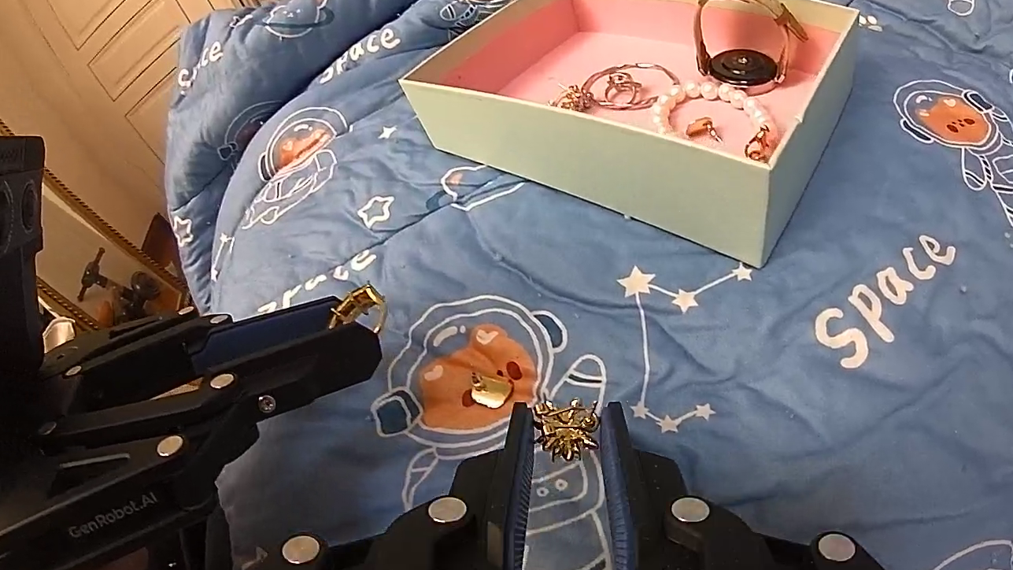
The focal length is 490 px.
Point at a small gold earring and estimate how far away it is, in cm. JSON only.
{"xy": [491, 392], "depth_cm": 16.5}
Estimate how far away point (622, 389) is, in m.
0.156
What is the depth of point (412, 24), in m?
0.322
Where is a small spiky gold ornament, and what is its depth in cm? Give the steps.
Position in the image: (566, 435)
Edges: (564, 406), (569, 461)
Size in pixels = √((569 - 564)² + (461 - 406)²) = 55 px
Physical size ≈ 1.5 cm
Distance from the camera = focal length × physical size / size in pixels = 490 × 1.5 / 55 = 13.4 cm
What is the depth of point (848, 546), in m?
0.063
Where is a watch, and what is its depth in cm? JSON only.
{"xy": [739, 36], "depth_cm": 24.3}
